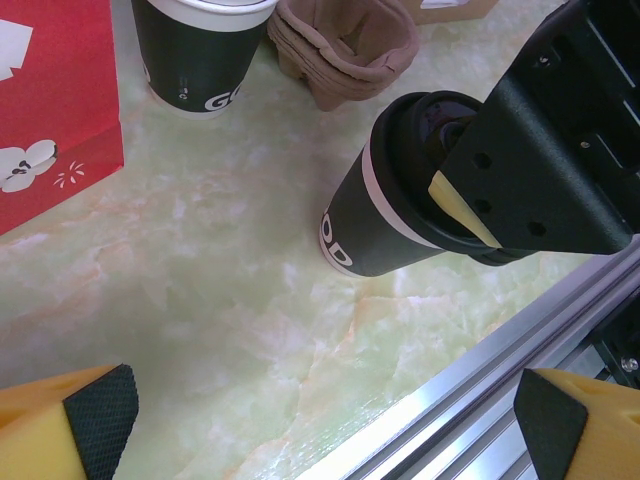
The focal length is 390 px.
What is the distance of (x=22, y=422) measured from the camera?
0.07 meters

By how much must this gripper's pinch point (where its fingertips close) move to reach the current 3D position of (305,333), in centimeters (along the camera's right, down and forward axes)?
(-1.1, 3.2, 16.5)

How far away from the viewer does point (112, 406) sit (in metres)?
0.08

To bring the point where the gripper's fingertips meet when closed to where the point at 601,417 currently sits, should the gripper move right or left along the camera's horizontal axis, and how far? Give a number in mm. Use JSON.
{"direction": "right", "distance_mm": 47}

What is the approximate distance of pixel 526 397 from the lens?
8.9 centimetres

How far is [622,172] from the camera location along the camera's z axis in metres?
0.10

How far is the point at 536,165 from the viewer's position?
0.355 feet

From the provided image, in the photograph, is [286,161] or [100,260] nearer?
[100,260]

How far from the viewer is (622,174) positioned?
10.0cm

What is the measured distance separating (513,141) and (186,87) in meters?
0.21

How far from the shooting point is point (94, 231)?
0.24 m

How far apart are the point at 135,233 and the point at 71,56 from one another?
0.372ft

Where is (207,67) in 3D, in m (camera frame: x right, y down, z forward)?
(-0.066, -0.102, 0.231)

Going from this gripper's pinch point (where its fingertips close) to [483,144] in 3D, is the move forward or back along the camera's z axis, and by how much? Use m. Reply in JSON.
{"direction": "forward", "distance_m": 0.020}

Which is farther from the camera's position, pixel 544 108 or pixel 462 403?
pixel 462 403

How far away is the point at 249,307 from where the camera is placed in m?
0.25

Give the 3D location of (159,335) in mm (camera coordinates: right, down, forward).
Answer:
(-94, 56, 229)

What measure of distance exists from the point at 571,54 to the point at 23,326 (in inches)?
10.31

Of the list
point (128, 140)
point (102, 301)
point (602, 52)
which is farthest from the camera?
point (128, 140)

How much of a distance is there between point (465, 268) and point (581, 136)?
0.781ft

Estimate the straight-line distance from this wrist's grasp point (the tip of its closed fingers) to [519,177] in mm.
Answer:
77

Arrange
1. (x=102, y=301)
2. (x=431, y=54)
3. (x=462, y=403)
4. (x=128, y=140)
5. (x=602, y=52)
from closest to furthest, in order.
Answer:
1. (x=602, y=52)
2. (x=102, y=301)
3. (x=128, y=140)
4. (x=462, y=403)
5. (x=431, y=54)

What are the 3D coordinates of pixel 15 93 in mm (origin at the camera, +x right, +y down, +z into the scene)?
(-118, -56, 150)

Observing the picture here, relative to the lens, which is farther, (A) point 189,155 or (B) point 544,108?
(A) point 189,155

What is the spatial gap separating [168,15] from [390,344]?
241mm

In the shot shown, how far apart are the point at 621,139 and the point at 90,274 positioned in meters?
0.25

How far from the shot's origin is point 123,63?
28.1 cm
